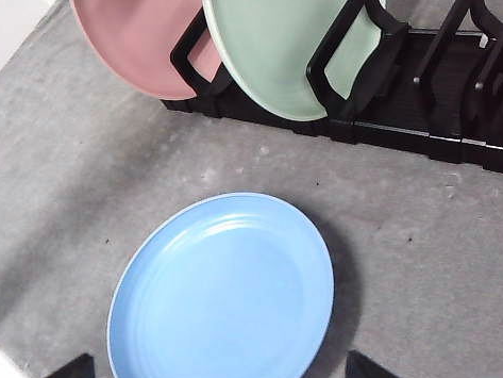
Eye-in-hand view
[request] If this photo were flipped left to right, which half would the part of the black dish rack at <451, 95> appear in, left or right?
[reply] Left
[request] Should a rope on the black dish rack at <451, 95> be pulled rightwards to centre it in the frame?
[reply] No
